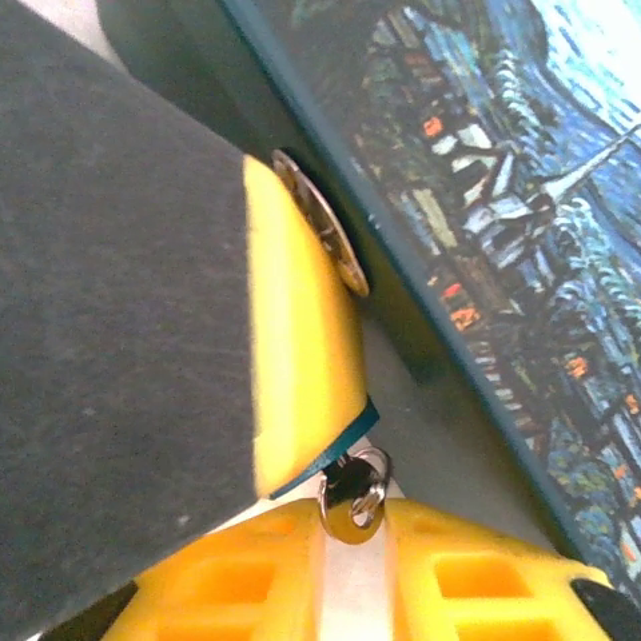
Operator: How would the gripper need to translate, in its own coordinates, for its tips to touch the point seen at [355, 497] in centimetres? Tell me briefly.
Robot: It's 0.0 cm left, 0.7 cm up and 0.1 cm back.
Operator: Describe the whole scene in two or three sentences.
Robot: A yellow object with a round metal disc on its side and a small metal ring at its lower end sits between a large dark grey surface on the left and a dark box-like object on the right. The object on the right is printed with a swirling, painterly picture of a village in blues and greens. Yellow gripper fingers reach in from the bottom edge.
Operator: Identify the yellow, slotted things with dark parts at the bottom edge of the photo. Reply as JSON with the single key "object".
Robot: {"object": "gripper fingers"}
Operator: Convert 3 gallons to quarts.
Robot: 12 quarts
